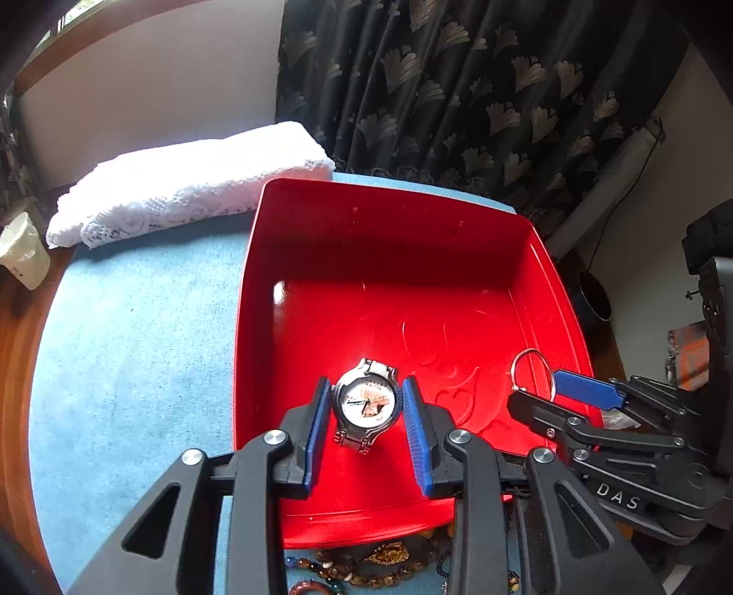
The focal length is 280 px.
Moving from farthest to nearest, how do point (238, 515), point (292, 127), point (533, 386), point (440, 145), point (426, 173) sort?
point (426, 173), point (440, 145), point (292, 127), point (533, 386), point (238, 515)

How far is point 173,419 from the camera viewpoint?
15.1 cm

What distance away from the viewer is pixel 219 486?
0.06m

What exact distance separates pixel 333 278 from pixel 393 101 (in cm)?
64.1

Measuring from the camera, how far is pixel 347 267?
24.3 centimetres

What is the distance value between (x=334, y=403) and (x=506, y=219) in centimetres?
23.2

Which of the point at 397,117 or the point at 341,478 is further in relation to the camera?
the point at 397,117

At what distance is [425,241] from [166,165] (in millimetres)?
291

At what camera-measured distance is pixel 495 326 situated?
25.2 centimetres

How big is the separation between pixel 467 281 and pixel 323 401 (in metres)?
0.21

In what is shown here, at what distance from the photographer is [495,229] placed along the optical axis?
0.822ft

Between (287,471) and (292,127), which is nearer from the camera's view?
(287,471)

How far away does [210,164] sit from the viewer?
221mm

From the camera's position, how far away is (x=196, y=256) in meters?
0.21

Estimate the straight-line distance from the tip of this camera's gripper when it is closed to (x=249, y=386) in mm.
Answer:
66

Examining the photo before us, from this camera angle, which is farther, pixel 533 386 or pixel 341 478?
pixel 533 386

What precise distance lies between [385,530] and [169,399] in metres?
0.16

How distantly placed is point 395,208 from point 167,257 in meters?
0.21

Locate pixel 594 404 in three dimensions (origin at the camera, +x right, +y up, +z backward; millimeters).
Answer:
(151, -62, -133)

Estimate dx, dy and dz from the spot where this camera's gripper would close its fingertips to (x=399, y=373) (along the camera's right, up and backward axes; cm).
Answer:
(2.5, -1.2, -7.8)

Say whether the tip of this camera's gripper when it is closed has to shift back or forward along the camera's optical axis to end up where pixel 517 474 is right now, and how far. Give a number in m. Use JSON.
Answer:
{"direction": "back", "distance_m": 0.070}

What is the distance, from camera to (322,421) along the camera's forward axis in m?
0.09

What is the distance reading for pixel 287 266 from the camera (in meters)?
0.23

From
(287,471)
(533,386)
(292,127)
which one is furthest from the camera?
(292,127)

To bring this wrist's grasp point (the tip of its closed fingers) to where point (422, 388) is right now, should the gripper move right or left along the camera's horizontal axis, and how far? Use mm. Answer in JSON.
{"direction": "right", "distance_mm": 43}

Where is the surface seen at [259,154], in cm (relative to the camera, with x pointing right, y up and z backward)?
(-10.9, 16.0, -23.8)

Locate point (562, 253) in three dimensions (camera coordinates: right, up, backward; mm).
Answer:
(806, 238, -934)
